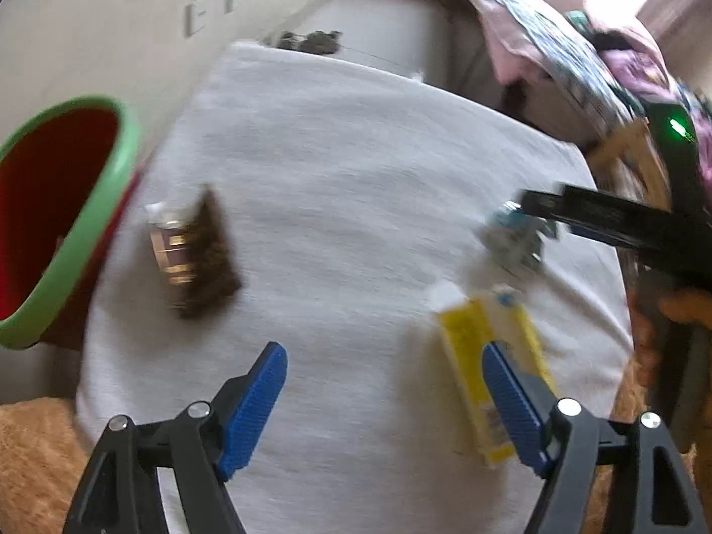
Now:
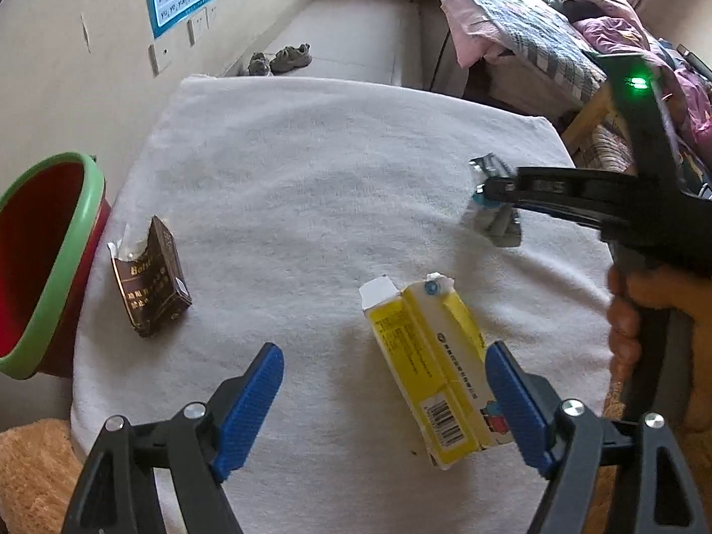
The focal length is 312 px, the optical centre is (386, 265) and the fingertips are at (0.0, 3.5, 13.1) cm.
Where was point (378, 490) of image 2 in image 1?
[422, 489]
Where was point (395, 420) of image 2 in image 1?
[448, 421]
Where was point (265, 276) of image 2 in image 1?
[328, 266]
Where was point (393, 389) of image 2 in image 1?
[452, 391]
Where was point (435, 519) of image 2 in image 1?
[469, 517]
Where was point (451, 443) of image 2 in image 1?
[500, 444]
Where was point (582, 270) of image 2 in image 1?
[601, 295]
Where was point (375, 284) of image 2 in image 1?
[443, 288]
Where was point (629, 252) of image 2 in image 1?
[661, 274]
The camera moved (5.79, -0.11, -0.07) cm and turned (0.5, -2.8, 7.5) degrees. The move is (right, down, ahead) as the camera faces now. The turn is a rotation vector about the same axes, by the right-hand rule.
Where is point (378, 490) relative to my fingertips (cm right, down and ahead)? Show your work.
In image 1: (422, 489)
Lens distortion: too large to triangulate
Depth by eye ≈ 16.6 cm
Right of the camera ≈ -0.5 cm
Down from the camera ≈ 14.8 cm
Offset = (right, down, depth) - fingertips = (-0.5, 14.8, 16.6) - (0.0, 3.5, 13.1) = (-0.5, 11.3, 3.5) cm
Between the fingers? no
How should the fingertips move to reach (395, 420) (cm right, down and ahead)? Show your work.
In image 1: (448, 421)
Lens distortion: too large to triangulate
Depth by eye ≈ 19.0 cm
Right of the camera ≈ 0.6 cm
Down from the camera ≈ 10.4 cm
Offset = (right, down, depth) - fingertips = (0.6, 10.4, 19.0) - (0.0, 3.5, 13.1) = (0.6, 6.9, 5.9) cm
Between the fingers? no
